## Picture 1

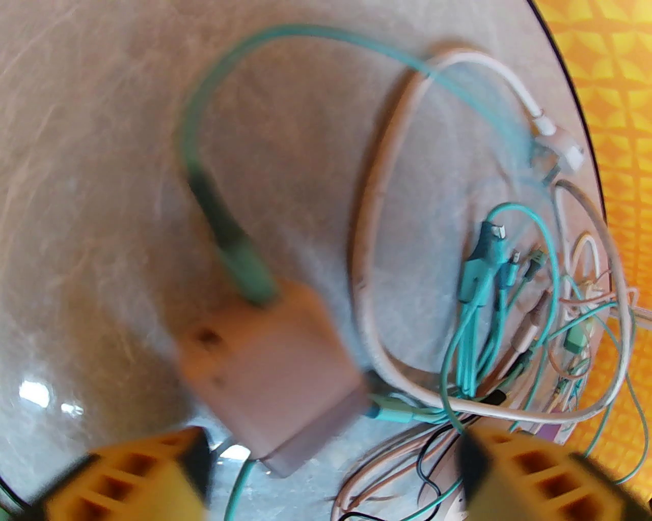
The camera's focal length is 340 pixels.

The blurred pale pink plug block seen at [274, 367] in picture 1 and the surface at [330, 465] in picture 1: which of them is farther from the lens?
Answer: In terms of distance to the camera, between the blurred pale pink plug block seen at [274, 367] in picture 1 and the surface at [330, 465] in picture 1 the larger belongs to the surface at [330, 465] in picture 1.
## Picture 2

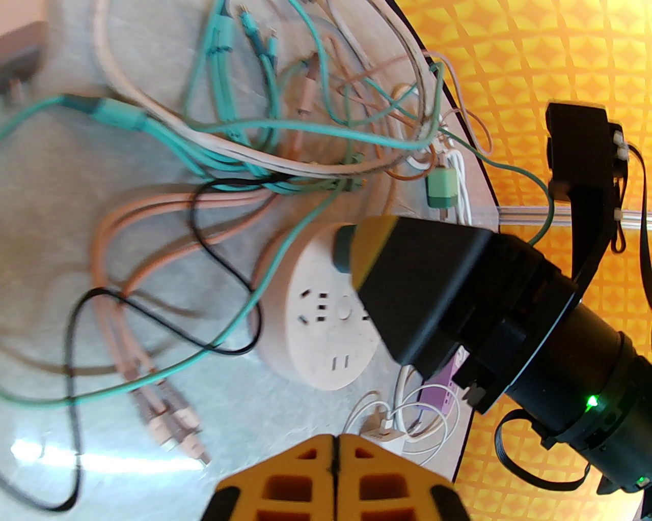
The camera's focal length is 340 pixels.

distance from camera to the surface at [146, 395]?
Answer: From the look of it, the surface at [146, 395] is 13.1cm from the camera.
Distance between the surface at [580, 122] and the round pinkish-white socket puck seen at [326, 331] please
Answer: The round pinkish-white socket puck seen at [326, 331] lies at a distance from the surface at [580, 122] of about 17.1cm.
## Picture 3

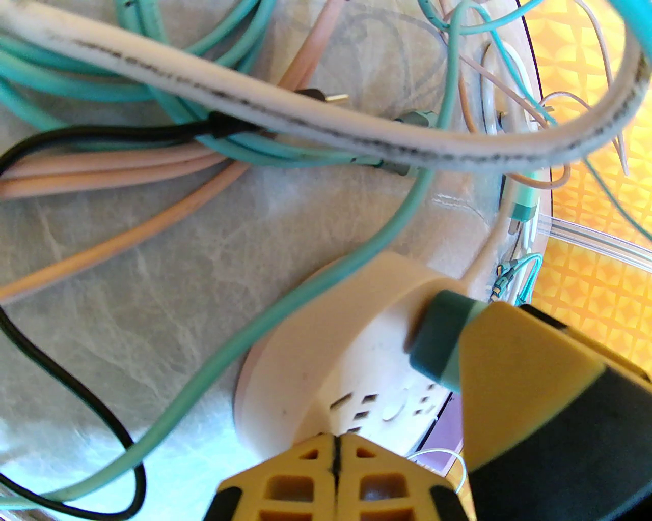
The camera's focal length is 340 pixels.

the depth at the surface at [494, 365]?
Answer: From the lens, the surface at [494, 365] is about 6.6cm away.
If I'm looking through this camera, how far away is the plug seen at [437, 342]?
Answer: The z-distance from the camera to the plug seen at [437, 342] is 9.3cm.
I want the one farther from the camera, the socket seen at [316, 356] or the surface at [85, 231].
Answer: Depth comparison of the socket seen at [316, 356] and the surface at [85, 231]: the farther is the socket seen at [316, 356].
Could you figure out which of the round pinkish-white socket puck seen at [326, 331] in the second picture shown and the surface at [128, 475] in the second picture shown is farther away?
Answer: Of the round pinkish-white socket puck seen at [326, 331] in the second picture shown and the surface at [128, 475] in the second picture shown, the one farther from the camera is the round pinkish-white socket puck seen at [326, 331] in the second picture shown.
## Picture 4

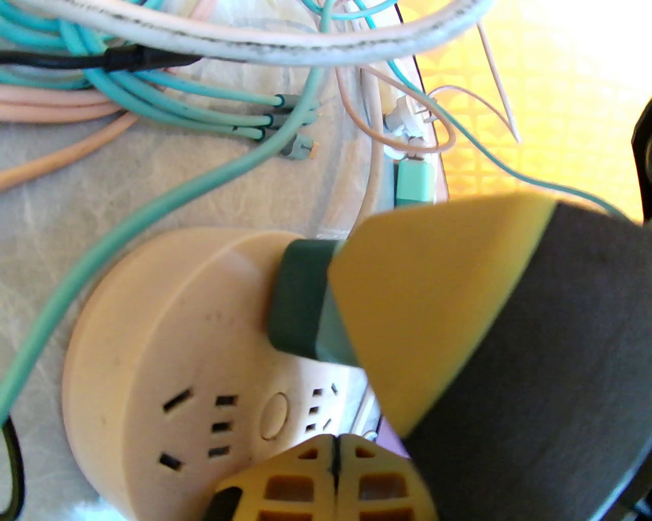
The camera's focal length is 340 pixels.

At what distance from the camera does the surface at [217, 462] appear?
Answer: The surface at [217, 462] sits 6.3cm from the camera.
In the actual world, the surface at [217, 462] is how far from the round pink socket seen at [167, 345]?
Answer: The real-world distance between the surface at [217, 462] and the round pink socket seen at [167, 345] is approximately 3.1cm.
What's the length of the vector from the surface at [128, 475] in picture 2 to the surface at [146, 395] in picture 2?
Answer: The vector from the surface at [128, 475] in picture 2 to the surface at [146, 395] in picture 2 has a length of 4.7cm.
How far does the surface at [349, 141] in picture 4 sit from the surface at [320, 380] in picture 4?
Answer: The distance separating the surface at [320, 380] in picture 4 and the surface at [349, 141] in picture 4 is roughly 13.7cm.
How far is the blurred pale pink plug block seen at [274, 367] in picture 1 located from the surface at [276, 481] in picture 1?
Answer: The 3D distance between the blurred pale pink plug block seen at [274, 367] in picture 1 and the surface at [276, 481] in picture 1 comes to 8.3cm.
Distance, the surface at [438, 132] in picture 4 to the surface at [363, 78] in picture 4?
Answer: The vector from the surface at [438, 132] in picture 4 to the surface at [363, 78] in picture 4 has a length of 33.7cm.
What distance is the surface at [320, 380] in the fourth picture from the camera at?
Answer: The distance from the camera to the surface at [320, 380] in the fourth picture is 10.2cm.
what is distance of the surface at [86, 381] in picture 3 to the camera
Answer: From the look of it, the surface at [86, 381] in picture 3 is 6.3cm from the camera.
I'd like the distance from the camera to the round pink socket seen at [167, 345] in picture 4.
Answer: The camera sees the round pink socket seen at [167, 345] in picture 4 at a depth of 5.1cm.
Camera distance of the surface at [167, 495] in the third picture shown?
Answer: The surface at [167, 495] in the third picture shown sits 8.8cm from the camera.
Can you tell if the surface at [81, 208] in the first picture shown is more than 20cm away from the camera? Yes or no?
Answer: No.
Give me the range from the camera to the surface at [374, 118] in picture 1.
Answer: The picture puts the surface at [374, 118] in picture 1 at a depth of 11.4cm.
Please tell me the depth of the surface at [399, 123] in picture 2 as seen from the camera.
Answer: From the look of it, the surface at [399, 123] in picture 2 is 31.0cm from the camera.
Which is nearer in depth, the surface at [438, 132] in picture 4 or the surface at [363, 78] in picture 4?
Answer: Looking at the surface at [438, 132] in picture 4 and the surface at [363, 78] in picture 4, the camera sits closer to the surface at [363, 78] in picture 4.
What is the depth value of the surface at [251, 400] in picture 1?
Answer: The depth of the surface at [251, 400] in picture 1 is 7.8cm.
